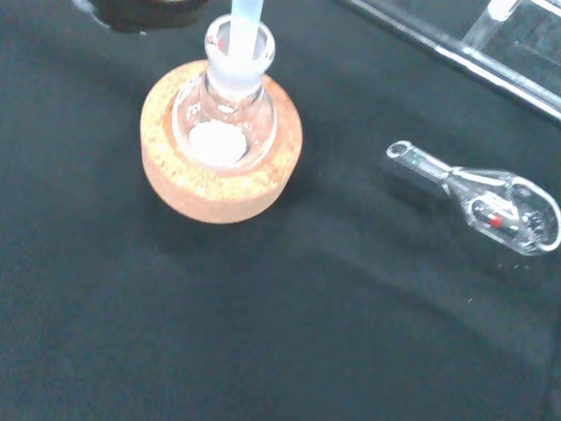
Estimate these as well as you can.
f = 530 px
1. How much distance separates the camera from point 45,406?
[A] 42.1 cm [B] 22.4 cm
[B]
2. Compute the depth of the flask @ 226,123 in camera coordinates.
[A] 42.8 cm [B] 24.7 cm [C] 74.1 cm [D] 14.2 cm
[B]
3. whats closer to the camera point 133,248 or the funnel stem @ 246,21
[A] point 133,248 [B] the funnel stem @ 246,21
[B]
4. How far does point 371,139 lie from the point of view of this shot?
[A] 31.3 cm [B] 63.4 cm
[A]
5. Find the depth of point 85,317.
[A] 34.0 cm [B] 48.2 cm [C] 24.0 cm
[C]
